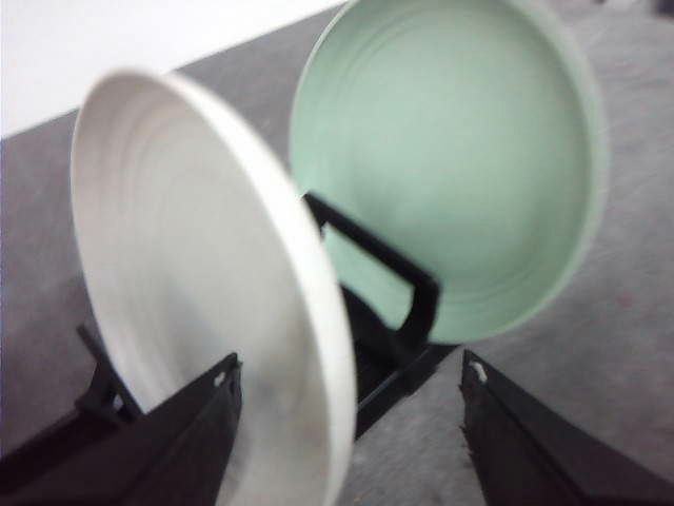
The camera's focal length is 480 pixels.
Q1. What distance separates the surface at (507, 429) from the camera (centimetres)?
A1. It's about 9.4 cm away.

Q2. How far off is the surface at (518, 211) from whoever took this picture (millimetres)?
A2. About 258 mm.

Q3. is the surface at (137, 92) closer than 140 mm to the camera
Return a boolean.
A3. false

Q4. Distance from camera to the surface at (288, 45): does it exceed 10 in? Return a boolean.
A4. true

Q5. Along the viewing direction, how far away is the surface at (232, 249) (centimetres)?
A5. About 19.3 cm.

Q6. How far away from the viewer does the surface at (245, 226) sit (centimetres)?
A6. Somewhere near 18.0 cm.

